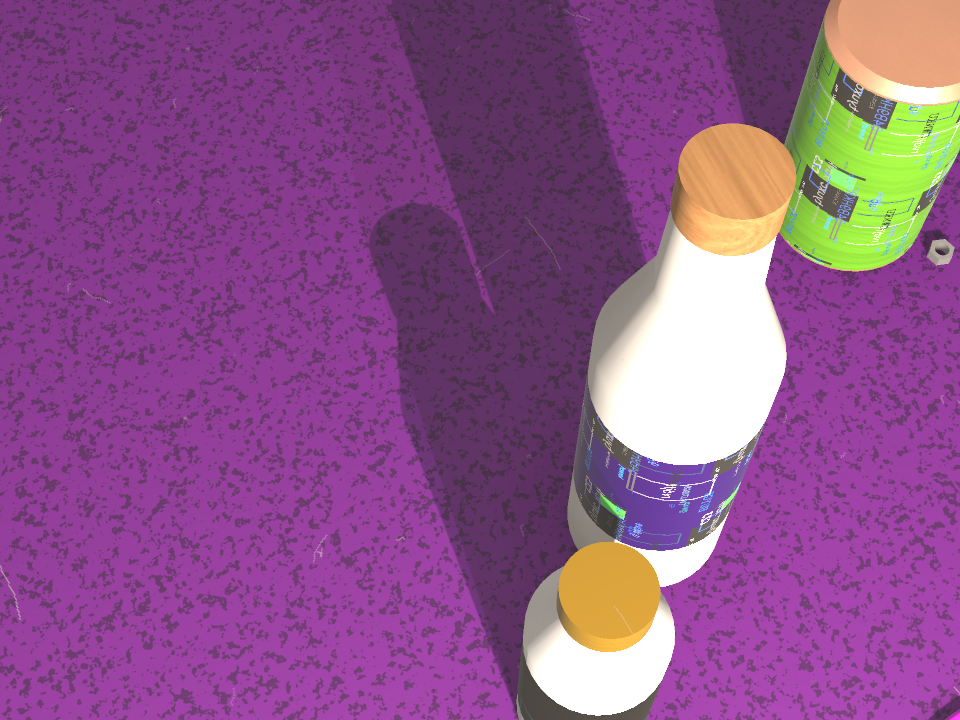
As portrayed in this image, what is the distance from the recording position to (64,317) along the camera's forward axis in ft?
2.04

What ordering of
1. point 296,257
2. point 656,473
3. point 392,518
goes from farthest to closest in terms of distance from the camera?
point 296,257
point 392,518
point 656,473

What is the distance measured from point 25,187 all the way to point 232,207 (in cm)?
9.3

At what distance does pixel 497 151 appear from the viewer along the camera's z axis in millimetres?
662

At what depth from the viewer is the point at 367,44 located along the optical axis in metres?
0.69

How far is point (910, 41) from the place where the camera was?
53.6cm

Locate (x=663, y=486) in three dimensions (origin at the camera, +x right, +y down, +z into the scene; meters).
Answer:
(0.060, 0.041, 0.480)

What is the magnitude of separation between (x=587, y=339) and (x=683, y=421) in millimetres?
179

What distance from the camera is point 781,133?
2.190 feet

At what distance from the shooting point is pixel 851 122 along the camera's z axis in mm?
550

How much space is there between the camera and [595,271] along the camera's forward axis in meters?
0.63

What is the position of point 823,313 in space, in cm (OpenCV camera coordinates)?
(14.5, -2.0, 62.3)

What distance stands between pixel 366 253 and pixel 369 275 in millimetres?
11

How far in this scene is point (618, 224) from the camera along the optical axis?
2.112 ft

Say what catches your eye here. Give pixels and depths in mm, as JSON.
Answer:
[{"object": "nut", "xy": [943, 247], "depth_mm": 636}]

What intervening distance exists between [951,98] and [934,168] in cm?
4.6

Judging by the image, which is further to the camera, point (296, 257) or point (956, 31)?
point (296, 257)

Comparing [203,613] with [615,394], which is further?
[203,613]
